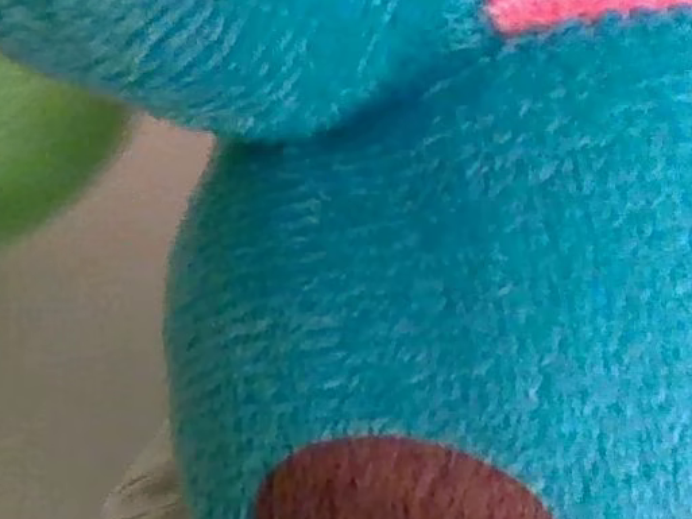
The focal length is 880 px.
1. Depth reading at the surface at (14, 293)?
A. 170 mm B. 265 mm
A
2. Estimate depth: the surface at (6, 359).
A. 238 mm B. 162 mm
B
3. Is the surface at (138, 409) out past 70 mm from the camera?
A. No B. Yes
B
